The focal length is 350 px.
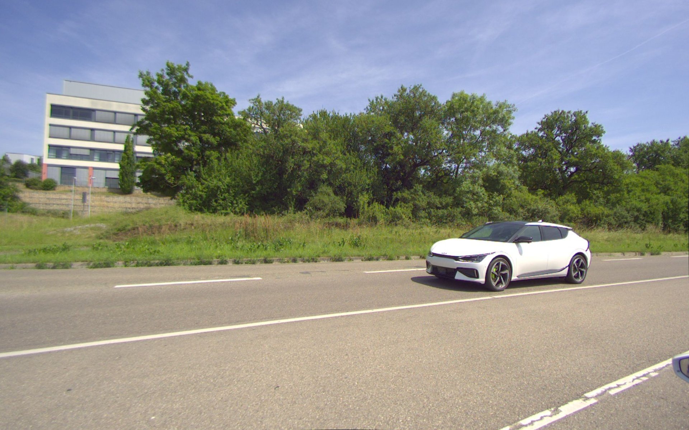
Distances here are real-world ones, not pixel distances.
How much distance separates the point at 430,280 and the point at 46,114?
301 ft

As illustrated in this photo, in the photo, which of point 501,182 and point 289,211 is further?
point 501,182

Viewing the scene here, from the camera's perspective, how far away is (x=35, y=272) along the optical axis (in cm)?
892

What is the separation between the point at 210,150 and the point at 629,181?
127 ft

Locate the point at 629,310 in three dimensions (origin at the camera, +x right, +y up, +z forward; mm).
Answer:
(4864, -1545, 6086)

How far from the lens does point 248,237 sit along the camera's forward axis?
48.1 feet

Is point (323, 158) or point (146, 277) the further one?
point (323, 158)

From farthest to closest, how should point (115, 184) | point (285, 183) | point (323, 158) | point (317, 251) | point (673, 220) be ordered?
point (115, 184) → point (673, 220) → point (285, 183) → point (323, 158) → point (317, 251)

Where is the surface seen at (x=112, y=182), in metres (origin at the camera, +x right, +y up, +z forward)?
(-49.98, 7.17, 75.31)

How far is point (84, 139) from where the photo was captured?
7361 cm

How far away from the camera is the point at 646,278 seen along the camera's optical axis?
9.74 m

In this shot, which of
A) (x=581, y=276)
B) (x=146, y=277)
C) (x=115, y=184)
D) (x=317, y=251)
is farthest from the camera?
(x=115, y=184)

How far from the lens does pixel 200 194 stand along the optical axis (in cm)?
2603

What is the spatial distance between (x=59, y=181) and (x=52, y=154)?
677 cm

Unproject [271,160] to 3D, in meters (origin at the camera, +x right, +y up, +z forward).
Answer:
(-5.63, 4.09, 26.46)

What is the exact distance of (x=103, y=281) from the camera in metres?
7.64

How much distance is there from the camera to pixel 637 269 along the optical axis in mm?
11731

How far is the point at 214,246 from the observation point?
41.9 ft

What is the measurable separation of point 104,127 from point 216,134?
61.3 meters

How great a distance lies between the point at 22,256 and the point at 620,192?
42292 millimetres

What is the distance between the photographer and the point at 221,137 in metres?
31.3

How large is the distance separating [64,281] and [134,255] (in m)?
3.32
